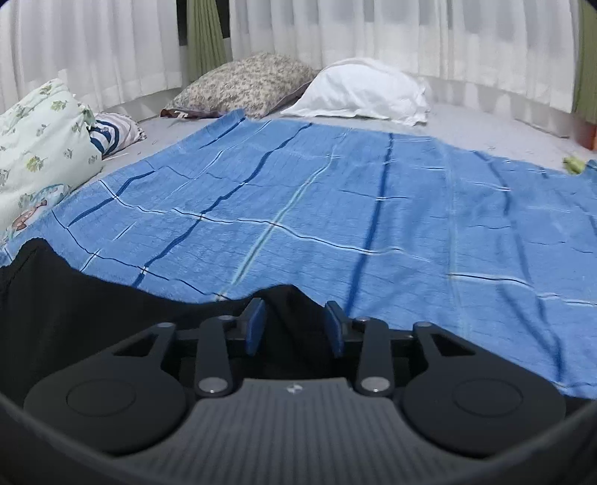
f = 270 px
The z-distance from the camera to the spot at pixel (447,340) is 2.9 in.
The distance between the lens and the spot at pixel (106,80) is 38.5 in.
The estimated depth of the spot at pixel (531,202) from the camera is 13.2 in.
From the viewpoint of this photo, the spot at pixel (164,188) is 16.5 in away.
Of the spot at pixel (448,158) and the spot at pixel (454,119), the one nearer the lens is the spot at pixel (448,158).
